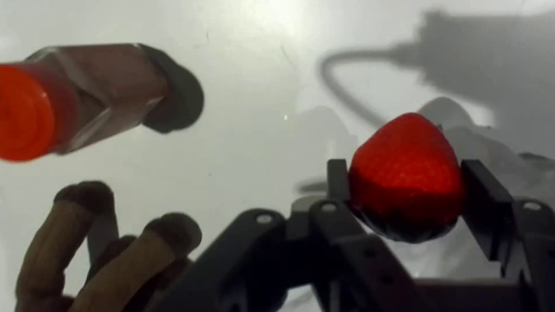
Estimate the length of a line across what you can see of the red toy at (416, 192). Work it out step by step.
Physical span ≈ 4.4 cm
Edge pixels: (368, 139), (451, 230)
Span in pixels = sqrt((451 - 368)^2 + (230 - 139)^2) = 123 px
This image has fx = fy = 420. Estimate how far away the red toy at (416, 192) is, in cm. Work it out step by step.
Distance = focal length * physical span / span in pixels = 420 * 4.4 / 123 = 15.0 cm
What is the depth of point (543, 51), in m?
0.25
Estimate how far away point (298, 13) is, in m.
0.26
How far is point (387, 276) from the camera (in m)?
0.09
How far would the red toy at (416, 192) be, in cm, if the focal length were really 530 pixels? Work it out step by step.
Distance = focal length * physical span / span in pixels = 530 * 4.4 / 123 = 19.0 cm
